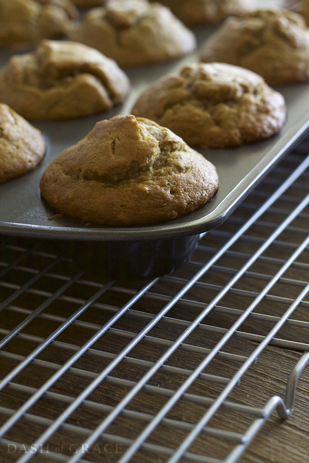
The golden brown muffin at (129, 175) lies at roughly 33.5 cm from the camera.
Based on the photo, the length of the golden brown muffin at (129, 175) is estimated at 7.9 cm.
